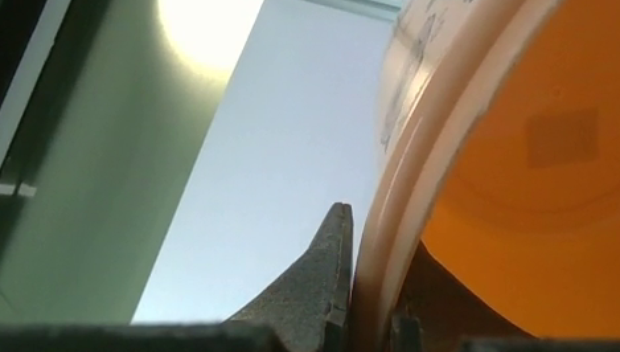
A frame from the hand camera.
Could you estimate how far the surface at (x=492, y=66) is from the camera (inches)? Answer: Around 2.8in
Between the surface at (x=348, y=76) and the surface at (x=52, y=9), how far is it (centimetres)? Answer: Around 127.5cm
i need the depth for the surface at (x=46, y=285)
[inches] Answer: Around 62.6in
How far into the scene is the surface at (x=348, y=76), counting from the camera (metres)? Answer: Around 0.826m
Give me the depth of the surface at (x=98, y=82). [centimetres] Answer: Around 160.9cm
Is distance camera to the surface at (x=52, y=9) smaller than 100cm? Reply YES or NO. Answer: NO
